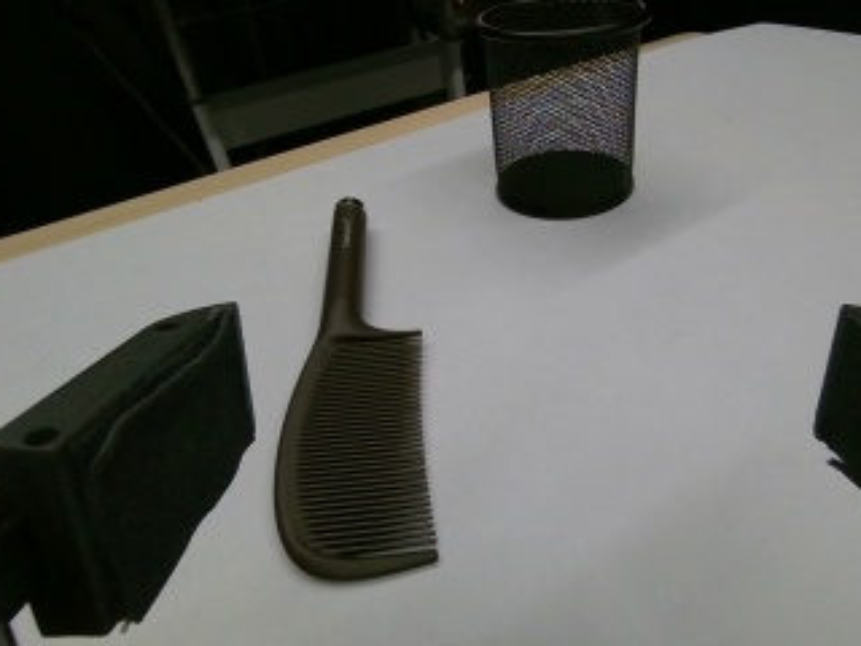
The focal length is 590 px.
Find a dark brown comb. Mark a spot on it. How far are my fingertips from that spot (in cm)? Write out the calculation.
Where the fingertips would meet: at (544, 333), depth ~ 11.2 cm
Dark brown comb: at (353, 432), depth ~ 21.0 cm
Ahead = object depth - fingertip depth = 21.0 - 11.2 = 9.8 cm
Right of the fingertips ~ -6.0 cm
Down from the fingertips ~ 3.7 cm
Distance = sqrt(ahead**2 + right**2 + down**2) = sqrt(9.8**2 + (-6.0)**2 + 3.7**2) = 12.1 cm
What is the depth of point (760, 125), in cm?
41.0
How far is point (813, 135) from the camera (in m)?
0.39
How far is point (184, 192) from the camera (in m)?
0.46
